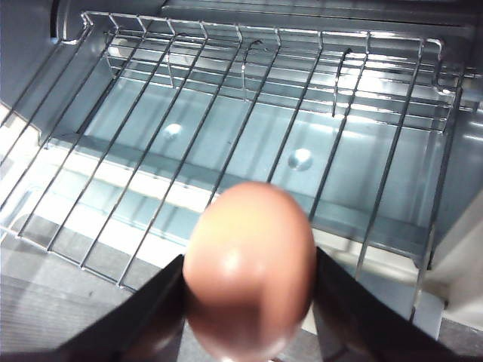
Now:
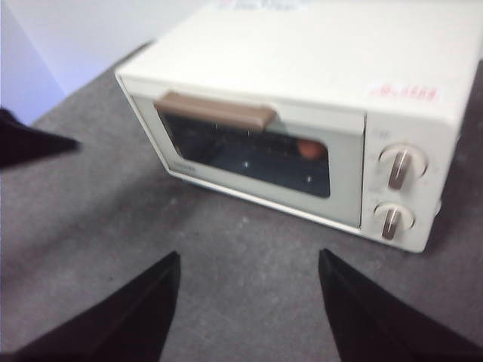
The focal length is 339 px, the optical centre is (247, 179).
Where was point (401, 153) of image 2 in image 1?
out of view
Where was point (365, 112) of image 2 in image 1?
out of view
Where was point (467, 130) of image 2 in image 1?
out of view
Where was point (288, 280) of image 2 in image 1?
out of view
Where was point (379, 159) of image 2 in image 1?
out of view
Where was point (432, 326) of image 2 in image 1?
on the gripper
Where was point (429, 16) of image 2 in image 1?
out of view
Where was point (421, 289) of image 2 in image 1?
out of view
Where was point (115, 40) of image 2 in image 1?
out of view
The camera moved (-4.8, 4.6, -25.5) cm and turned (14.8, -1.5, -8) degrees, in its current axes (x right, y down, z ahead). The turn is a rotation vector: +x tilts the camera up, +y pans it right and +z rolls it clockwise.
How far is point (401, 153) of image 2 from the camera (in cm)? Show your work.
Same point in image 1: out of view, so can't triangulate
Depth by eye ≈ 27.2 cm
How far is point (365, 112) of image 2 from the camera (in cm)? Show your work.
Same point in image 1: out of view, so can't triangulate
Depth by eye ≈ 26.7 cm
